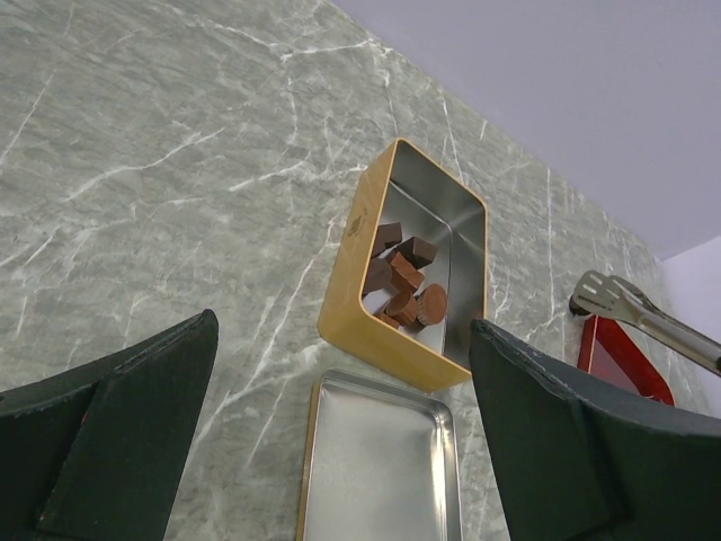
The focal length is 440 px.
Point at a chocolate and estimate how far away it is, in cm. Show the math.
Pixel: (417, 250)
Edge pixels: (406, 240), (430, 261)
Span in pixels = sqrt((430 - 406)^2 + (261 - 240)^2) = 32 px
Real span: about 2.8 cm
Distance from the camera = focal length * real span / span in pixels = 440 * 2.8 / 32 = 38.5 cm
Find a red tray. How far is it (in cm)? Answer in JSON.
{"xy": [610, 355], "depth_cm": 56.6}
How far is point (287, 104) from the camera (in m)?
0.40
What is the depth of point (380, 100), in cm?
49.2
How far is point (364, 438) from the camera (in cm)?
29.4
